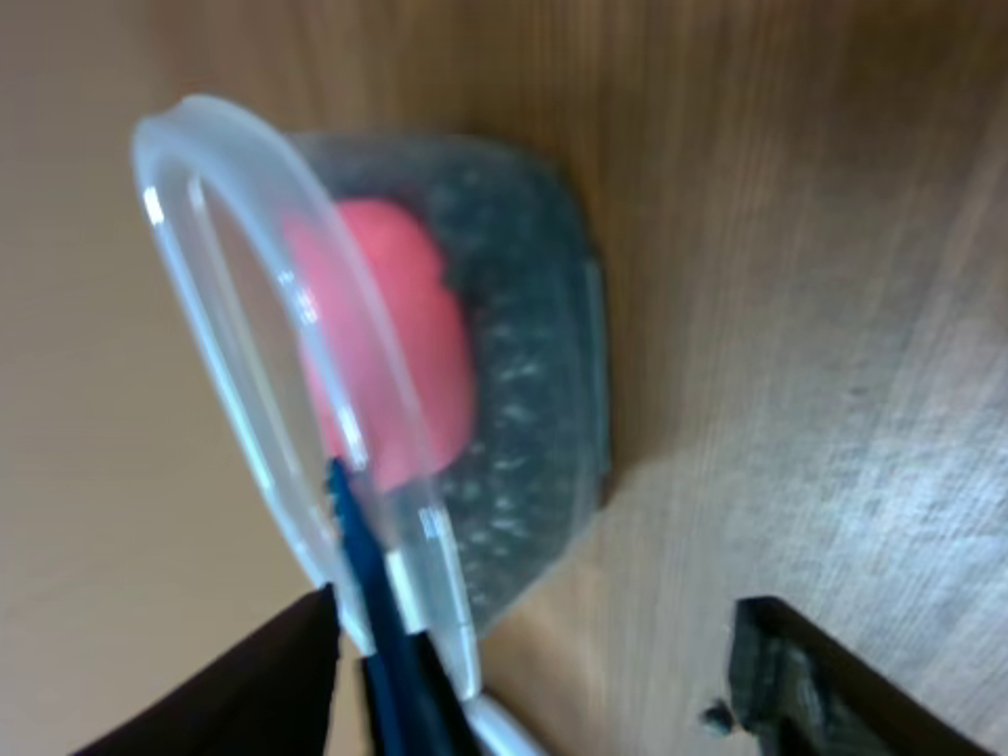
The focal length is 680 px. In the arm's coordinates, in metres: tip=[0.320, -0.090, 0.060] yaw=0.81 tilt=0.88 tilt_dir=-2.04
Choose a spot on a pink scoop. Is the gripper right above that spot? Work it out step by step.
Pink scoop: at (400, 253)
Spot straight below the gripper: (827, 410)
Error right in the picture ~ -0.067 m
Error up in the picture ~ 0.024 m
Picture right, in the arm's axes = (cos(yaw), sin(yaw)) = (cos(0.81), sin(0.81)) = (0.689, 0.724)
Picture up, in the arm's axes = (-sin(yaw), cos(yaw)) = (-0.724, 0.689)
Move = error right * picture right + error up * picture up = -0.067 * (0.689, 0.724) + 0.024 * (-0.724, 0.689) = (-0.064, -0.032) m
Target = tip + move = (0.320, -0.090) + (-0.064, -0.032) = (0.256, -0.122) m
Length of the move = sqrt((-0.064)**2 + (-0.032)**2) = 0.072 m
Lined up (within 0.02 m)? 0.072 >= 0.02, so no
